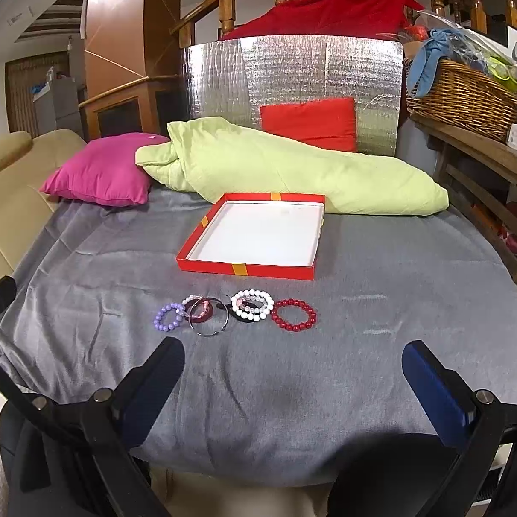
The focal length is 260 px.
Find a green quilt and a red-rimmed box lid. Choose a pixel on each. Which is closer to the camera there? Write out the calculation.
Green quilt: at (212, 157), depth ≈ 61.8 cm
Red-rimmed box lid: at (249, 234), depth ≈ 55.7 cm
Compare the depths: 55.7 < 61.8
Answer: red-rimmed box lid
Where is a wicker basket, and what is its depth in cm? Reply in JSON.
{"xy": [463, 97], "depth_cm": 54.8}
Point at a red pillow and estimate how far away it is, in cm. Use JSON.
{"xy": [325, 122], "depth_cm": 98.5}
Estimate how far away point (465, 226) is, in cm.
58.5
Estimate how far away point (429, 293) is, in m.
0.416
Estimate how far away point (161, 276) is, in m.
0.467
